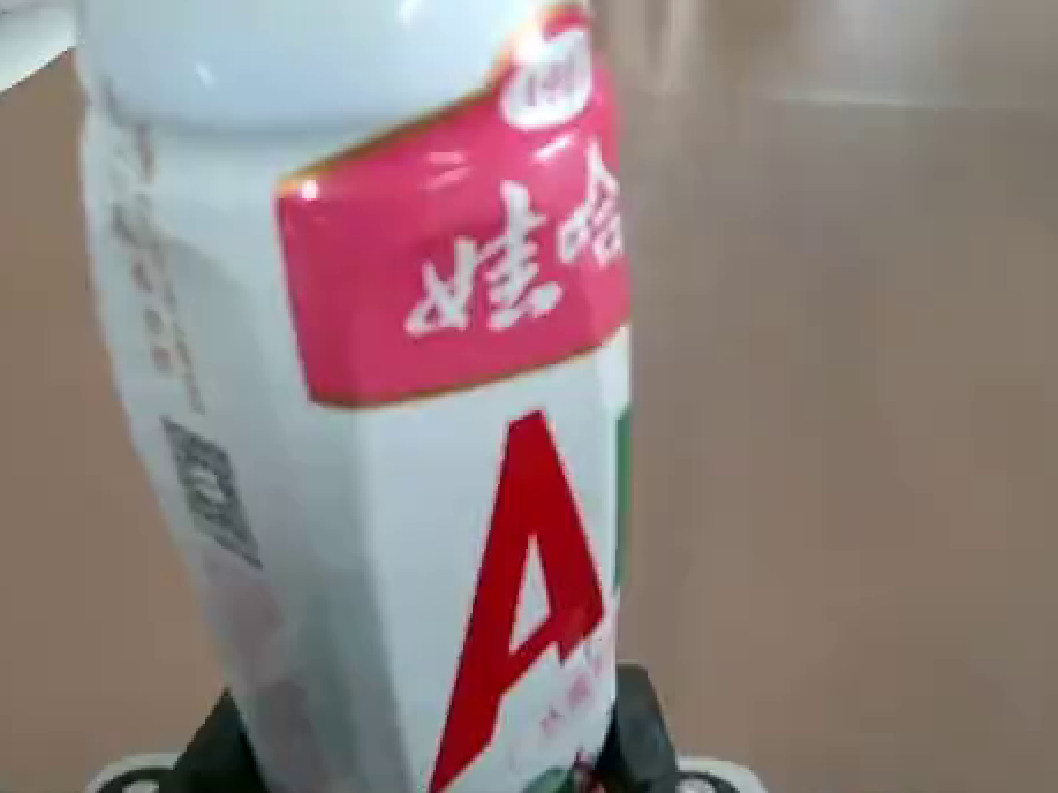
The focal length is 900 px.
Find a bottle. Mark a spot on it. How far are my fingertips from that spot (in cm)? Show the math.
Where the fingertips would meet: pixel (447, 704), depth: about 15.6 cm
Bottle: pixel (356, 233), depth: about 6.5 cm
Forward = object depth - fingertip depth = 6.5 - 15.6 = -9.1 cm
Right of the fingertips: about -0.2 cm
Down from the fingertips: about -6.4 cm
Total distance = sqrt(forward^2 + right^2 + down^2) = sqrt((-9.1)^2 + (-0.2)^2 + (-6.4)^2) = 11.1 cm
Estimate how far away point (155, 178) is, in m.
0.067
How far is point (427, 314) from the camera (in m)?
0.070
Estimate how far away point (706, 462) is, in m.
0.267
